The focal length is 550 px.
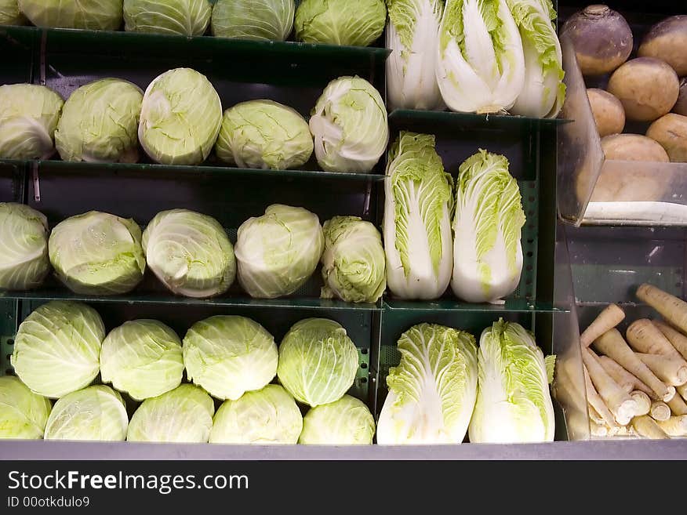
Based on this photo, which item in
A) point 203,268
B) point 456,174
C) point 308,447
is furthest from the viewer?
point 456,174

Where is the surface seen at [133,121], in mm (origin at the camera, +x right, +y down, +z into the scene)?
(-760, -491, 2011)

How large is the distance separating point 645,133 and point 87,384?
2461mm

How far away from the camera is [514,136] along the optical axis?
2.49m

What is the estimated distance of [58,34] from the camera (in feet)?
6.67

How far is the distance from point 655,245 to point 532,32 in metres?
1.15

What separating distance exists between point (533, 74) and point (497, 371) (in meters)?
1.17

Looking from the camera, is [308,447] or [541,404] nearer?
[308,447]

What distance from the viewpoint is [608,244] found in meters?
2.52

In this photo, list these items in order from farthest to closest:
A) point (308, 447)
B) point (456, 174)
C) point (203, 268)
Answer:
1. point (456, 174)
2. point (203, 268)
3. point (308, 447)

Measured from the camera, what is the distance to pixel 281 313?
2.41 metres

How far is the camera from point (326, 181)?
2.30m

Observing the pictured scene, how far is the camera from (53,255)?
6.45 feet

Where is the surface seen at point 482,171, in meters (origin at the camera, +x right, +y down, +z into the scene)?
(0.56, -0.35, 2.25)

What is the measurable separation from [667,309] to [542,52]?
1.24 metres

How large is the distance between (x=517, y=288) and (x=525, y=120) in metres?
0.76

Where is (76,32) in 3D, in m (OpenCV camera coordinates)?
(-0.94, -0.79, 1.96)

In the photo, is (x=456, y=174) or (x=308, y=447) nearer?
(x=308, y=447)

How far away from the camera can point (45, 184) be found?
2308 mm

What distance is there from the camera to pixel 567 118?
2.21m

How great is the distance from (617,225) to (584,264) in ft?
0.77

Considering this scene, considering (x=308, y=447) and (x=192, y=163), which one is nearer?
(x=308, y=447)

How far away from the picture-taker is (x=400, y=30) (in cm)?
215
